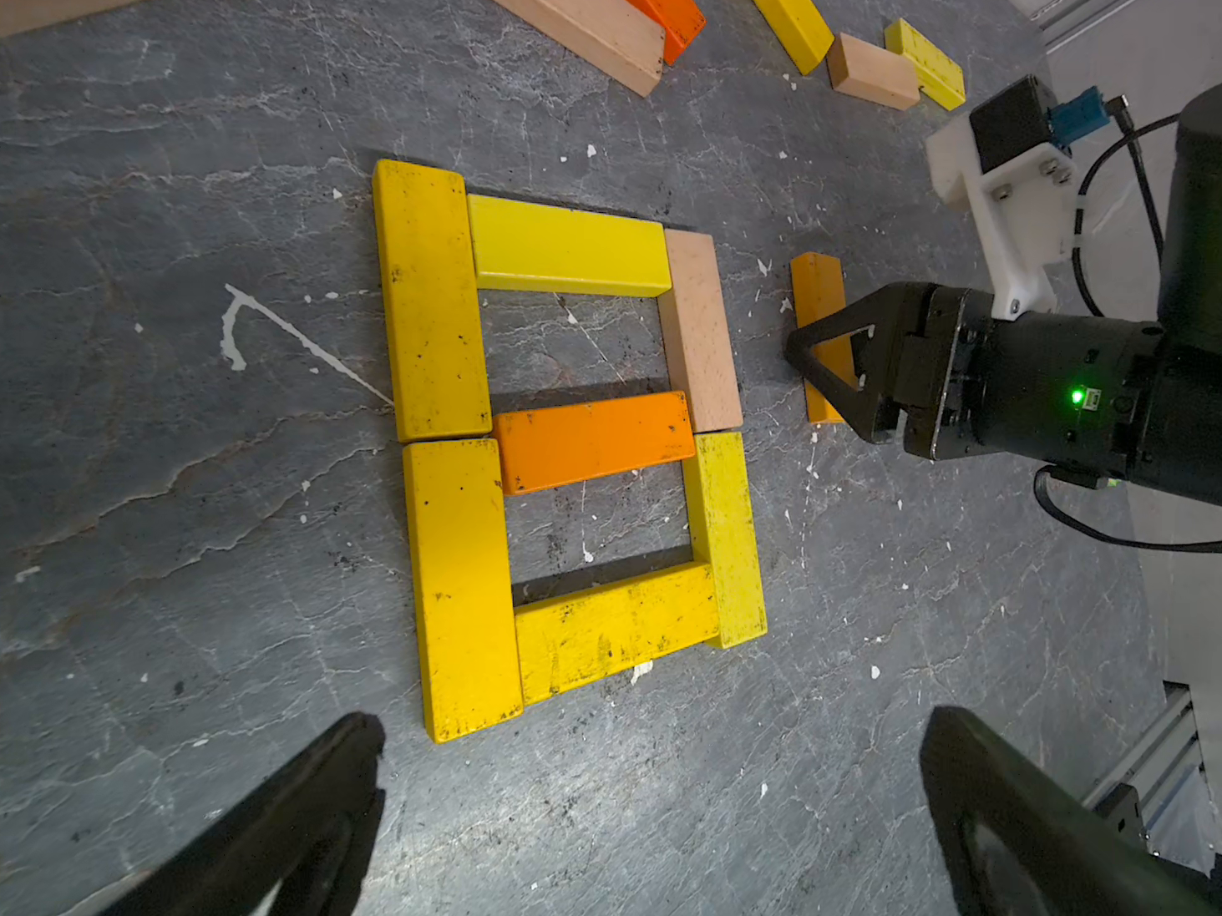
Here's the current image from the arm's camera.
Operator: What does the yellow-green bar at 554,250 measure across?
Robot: 3.2cm
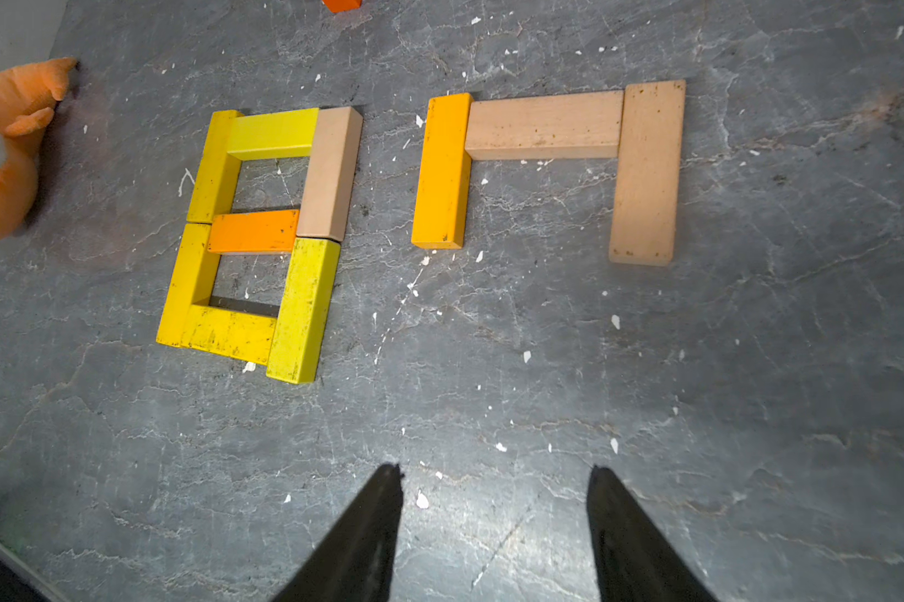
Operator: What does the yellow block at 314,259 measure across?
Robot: 3.2cm
